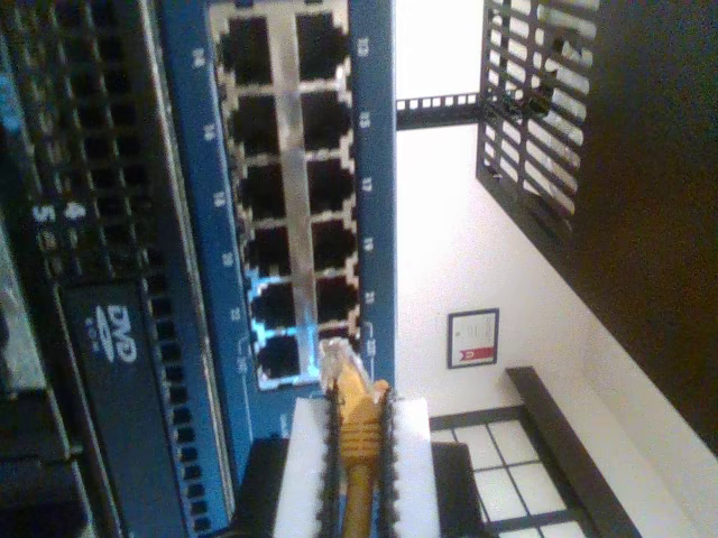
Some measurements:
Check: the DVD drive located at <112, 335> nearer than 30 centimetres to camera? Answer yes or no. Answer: yes
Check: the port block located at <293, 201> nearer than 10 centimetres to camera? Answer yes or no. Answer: no
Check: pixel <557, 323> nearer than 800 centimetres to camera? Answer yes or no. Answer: yes
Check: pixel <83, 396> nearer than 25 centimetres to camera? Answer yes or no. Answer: yes
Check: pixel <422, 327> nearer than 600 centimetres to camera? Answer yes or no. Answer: yes
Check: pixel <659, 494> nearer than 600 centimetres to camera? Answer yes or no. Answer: yes
